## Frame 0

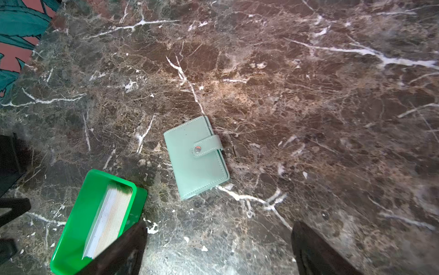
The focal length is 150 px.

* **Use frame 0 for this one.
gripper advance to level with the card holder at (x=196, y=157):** 137 mm
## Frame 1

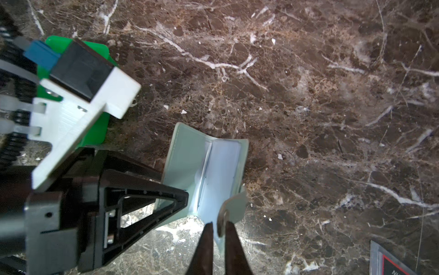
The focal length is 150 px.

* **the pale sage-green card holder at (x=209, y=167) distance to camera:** 199 mm
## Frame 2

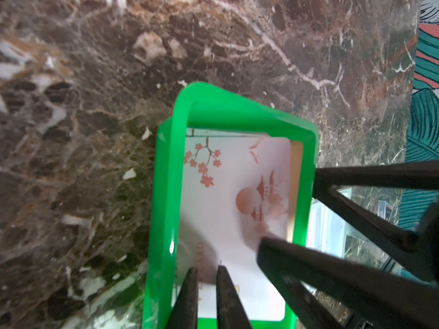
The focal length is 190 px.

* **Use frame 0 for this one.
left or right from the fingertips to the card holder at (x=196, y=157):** Left
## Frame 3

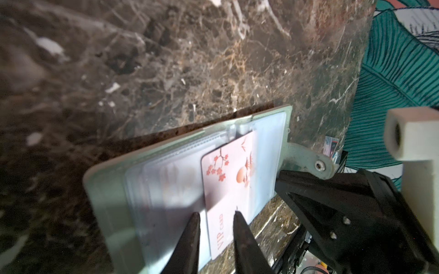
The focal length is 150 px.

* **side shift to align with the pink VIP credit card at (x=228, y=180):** 10 mm to the right
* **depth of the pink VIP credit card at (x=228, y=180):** 109 mm
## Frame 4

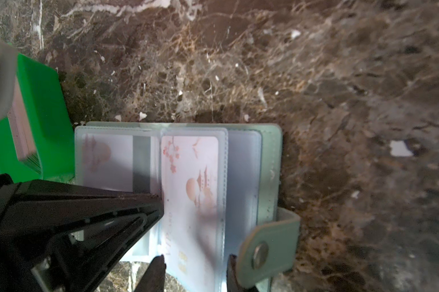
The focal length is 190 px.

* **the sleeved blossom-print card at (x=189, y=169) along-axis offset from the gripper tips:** 38 mm
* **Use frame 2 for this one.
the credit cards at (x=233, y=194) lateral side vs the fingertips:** Right
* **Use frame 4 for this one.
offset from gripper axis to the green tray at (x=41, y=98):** 141 mm to the left / 53 mm up
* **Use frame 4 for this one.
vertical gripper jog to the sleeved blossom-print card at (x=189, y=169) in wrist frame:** 30 mm up
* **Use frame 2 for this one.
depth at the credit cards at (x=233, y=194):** 93 mm
